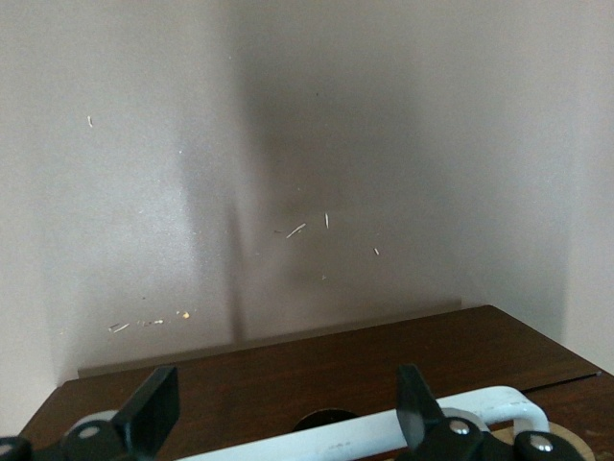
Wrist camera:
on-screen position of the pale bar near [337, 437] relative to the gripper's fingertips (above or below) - below
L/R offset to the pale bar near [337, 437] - right by 0.8 inches
